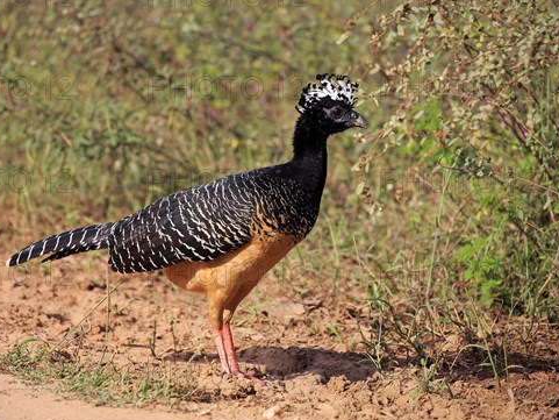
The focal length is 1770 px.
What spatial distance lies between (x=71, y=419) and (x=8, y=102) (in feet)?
29.6

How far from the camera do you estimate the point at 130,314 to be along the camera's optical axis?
1396 centimetres

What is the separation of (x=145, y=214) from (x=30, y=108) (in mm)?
5355

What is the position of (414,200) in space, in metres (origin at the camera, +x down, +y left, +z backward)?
(-0.08, -1.17, -15.40)

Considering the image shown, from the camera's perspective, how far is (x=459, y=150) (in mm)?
11278

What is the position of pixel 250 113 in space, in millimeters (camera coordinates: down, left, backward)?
(-1127, 339, -20640)

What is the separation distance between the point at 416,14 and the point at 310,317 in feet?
9.61

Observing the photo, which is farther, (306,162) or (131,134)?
(131,134)

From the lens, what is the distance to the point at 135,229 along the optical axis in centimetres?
1239

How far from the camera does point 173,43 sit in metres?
20.0

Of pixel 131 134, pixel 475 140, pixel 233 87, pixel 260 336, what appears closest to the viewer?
pixel 475 140

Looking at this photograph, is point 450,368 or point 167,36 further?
point 167,36

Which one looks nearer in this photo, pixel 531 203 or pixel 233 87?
pixel 531 203

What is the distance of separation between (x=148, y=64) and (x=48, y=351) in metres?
7.82

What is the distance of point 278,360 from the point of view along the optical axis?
1242 centimetres

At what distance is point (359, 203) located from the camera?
17493 millimetres

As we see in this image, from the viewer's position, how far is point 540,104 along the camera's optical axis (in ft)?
40.1

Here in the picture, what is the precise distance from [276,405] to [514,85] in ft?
8.91

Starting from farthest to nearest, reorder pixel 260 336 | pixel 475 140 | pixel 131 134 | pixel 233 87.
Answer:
1. pixel 233 87
2. pixel 131 134
3. pixel 260 336
4. pixel 475 140

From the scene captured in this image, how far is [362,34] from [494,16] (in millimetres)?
8618

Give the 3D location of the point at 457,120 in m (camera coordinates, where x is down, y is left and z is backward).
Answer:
(-0.55, -1.08, -10.79)

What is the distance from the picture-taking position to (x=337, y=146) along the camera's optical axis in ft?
62.1

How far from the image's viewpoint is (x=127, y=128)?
17.3 metres
